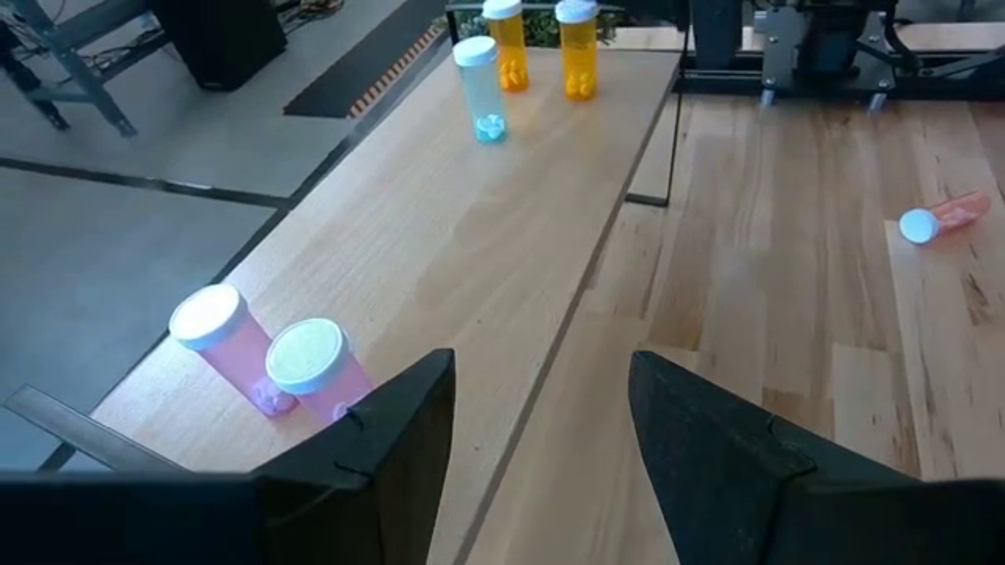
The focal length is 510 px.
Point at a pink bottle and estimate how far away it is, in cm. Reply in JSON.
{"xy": [214, 327], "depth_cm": 18.1}
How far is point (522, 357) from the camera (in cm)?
22.5
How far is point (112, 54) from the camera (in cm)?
277.7
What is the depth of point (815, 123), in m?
0.544
